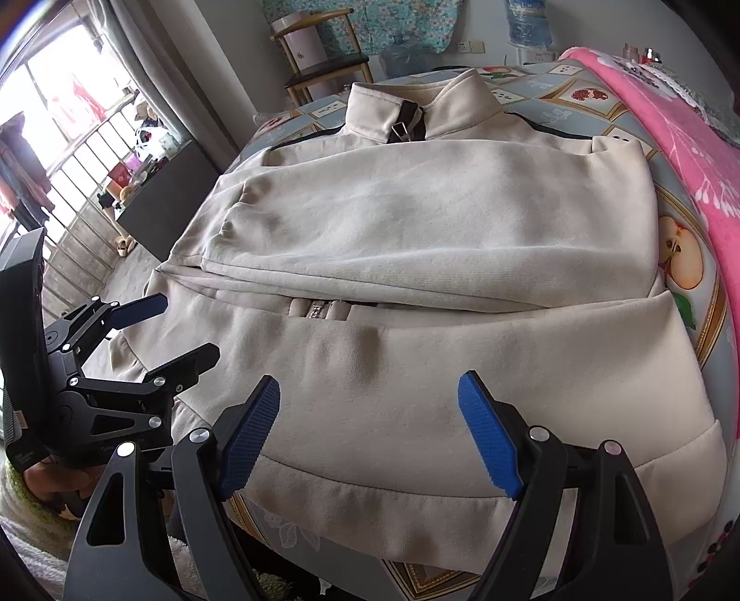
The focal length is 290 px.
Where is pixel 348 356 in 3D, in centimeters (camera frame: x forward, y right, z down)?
(15.2, -1.0, 2.7)

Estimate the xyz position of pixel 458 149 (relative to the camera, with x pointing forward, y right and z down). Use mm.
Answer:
(205, 77, -132)

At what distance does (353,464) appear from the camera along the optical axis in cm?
12.2

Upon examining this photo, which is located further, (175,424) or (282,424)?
(175,424)

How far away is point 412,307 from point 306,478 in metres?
0.107

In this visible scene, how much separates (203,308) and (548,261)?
248mm

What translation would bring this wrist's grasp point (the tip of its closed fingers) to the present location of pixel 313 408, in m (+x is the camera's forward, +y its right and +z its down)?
(0.013, -0.029, 0.018)

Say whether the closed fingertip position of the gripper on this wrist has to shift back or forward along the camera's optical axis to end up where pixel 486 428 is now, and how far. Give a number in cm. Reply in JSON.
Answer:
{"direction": "back", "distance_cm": 4.4}

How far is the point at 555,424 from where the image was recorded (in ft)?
0.331

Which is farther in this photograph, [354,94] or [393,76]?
[393,76]

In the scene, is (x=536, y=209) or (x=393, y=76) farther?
(x=393, y=76)

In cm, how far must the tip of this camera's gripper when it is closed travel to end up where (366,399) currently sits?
1.4

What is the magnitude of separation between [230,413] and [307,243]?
15.7 cm

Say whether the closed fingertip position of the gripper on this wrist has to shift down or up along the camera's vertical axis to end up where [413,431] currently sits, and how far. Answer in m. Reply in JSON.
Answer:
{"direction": "down", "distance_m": 0.023}

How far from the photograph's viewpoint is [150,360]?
0.661 feet

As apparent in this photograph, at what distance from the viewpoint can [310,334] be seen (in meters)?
0.165

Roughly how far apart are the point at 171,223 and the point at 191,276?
1.303m

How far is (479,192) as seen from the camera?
180 mm

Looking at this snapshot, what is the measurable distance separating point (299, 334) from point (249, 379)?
0.146 feet

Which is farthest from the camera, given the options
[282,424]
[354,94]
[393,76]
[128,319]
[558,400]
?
[393,76]

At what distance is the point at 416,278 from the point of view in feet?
0.488

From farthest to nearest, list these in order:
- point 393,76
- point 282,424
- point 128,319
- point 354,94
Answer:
1. point 393,76
2. point 354,94
3. point 128,319
4. point 282,424

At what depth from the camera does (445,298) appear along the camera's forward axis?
0.468 feet

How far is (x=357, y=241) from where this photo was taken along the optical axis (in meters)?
0.194

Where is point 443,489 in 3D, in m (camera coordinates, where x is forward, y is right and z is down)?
(0.104, 0.034, 0.082)

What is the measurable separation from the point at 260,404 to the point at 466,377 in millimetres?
81

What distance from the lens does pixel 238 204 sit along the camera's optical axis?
0.868 ft
